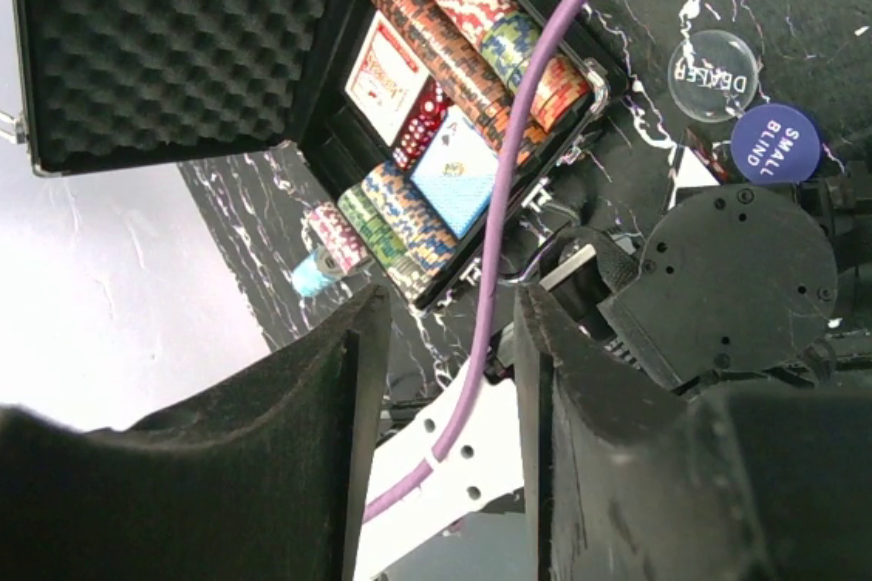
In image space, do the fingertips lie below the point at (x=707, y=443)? no
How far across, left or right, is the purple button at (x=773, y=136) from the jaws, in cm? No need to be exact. 16 cm right
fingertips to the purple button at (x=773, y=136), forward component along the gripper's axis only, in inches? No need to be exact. 7 in
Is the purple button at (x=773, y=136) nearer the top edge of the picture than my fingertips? yes
